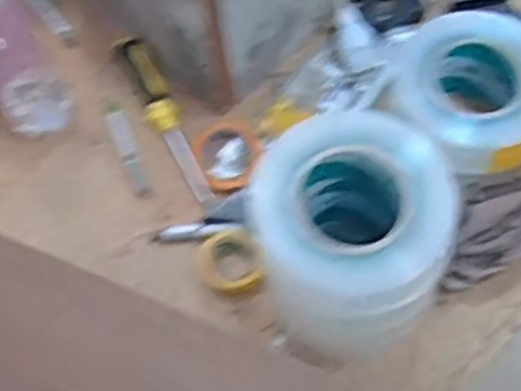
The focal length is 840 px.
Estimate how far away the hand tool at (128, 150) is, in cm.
83.1
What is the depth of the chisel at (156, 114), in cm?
83.1
